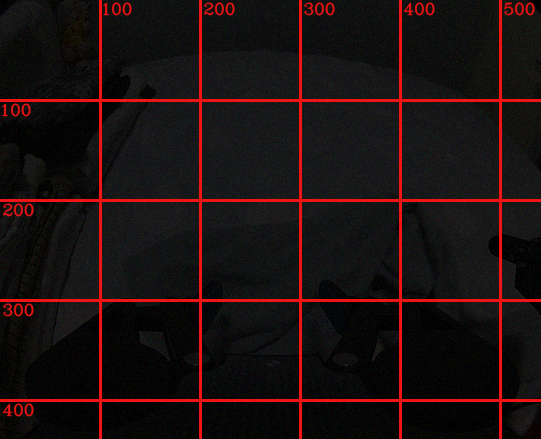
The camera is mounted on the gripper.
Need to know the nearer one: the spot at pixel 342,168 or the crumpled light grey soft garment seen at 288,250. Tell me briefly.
The crumpled light grey soft garment seen at 288,250.
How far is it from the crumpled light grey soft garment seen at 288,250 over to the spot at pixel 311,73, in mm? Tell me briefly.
It comes to 647 millimetres.
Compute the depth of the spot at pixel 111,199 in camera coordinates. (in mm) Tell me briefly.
Roughly 295 millimetres.
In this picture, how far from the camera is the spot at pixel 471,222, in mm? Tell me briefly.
I'd estimate 316 millimetres.
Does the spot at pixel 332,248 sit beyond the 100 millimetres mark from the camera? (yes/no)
yes
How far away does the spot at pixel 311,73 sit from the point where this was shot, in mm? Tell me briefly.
Close to 653 millimetres.
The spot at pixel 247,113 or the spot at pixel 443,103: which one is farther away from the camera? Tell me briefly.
The spot at pixel 443,103, I'd say.
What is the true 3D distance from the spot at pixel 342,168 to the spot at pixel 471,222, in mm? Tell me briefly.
About 239 millimetres apart.
